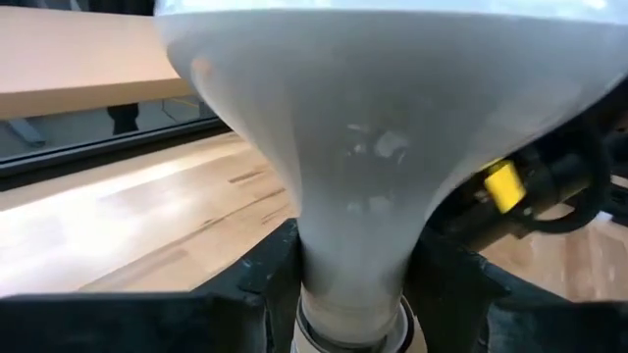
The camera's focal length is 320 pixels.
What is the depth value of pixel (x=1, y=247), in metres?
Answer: 0.19 m
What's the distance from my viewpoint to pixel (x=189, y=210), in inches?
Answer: 11 in
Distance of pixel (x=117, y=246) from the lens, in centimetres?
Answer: 22 cm
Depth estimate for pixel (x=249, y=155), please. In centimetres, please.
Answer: 38 cm
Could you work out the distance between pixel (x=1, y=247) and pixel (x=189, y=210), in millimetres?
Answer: 115 mm
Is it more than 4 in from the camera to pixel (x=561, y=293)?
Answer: Yep
